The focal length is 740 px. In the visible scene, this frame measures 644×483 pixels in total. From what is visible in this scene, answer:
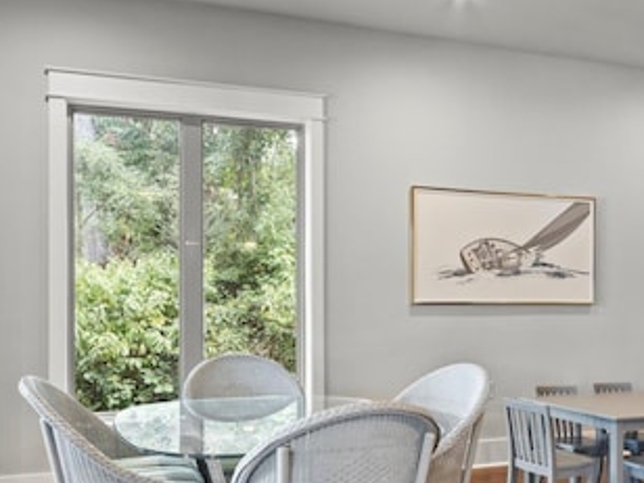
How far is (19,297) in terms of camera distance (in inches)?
154

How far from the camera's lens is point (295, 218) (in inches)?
184

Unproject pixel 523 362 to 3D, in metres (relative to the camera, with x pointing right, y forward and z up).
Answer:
(1.39, 5.14, -0.85)

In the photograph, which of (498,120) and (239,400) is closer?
(239,400)

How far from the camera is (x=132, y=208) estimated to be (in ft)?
14.0

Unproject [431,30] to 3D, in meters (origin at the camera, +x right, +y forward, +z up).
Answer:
(0.70, 4.90, 1.35)

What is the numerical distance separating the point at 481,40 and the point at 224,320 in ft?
8.37

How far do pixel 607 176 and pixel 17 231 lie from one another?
159 inches

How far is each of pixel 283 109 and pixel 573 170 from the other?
7.29ft

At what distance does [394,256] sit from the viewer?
4.82m

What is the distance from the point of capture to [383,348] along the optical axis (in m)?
4.73

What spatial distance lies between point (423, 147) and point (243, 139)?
3.98 feet

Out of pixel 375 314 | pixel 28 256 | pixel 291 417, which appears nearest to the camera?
pixel 291 417

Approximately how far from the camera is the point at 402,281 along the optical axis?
4827 millimetres

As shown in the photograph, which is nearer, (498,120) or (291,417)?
(291,417)

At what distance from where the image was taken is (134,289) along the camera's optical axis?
423 cm

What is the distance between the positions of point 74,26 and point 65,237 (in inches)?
46.6

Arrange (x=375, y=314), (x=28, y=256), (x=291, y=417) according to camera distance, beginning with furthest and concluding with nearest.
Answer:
(x=375, y=314) → (x=28, y=256) → (x=291, y=417)

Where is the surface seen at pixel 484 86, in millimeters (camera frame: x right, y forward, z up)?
(1098, 5180, 1045)

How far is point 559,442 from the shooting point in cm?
403

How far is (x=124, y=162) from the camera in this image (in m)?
4.27

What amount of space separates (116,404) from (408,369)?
1.86 meters

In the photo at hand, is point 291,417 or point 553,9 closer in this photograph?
point 291,417
